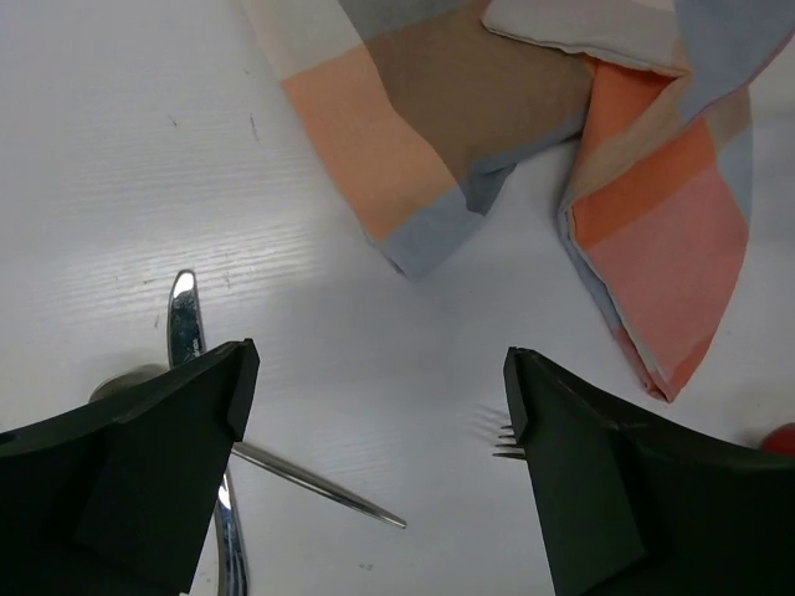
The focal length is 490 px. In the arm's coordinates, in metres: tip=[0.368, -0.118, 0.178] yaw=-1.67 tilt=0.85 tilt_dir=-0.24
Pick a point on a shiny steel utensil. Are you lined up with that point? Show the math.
Shiny steel utensil: pixel (186, 338)
Going straight down, the gripper lands at: (350, 317)
Error right in the image ≈ -0.099 m
Error up in the image ≈ -0.013 m
Image right, in the arm's axes = (cos(yaw), sin(yaw)) = (cos(-1.67), sin(-1.67)) = (-0.099, -0.995)
Image up, in the arm's axes = (-sin(yaw), cos(yaw)) = (0.995, -0.099)
Move = error right * image right + error up * image up = -0.099 * (-0.099, -0.995) + (-0.013) * (0.995, -0.099) = (-0.003, 0.100) m
Target = tip + move = (0.368, -0.118) + (-0.003, 0.100) = (0.365, -0.018) m
Distance to move = sqrt((-0.003)^2 + 0.100^2) = 0.100 m
Lined up (within 0.02 m)? 0.100 >= 0.02, so no
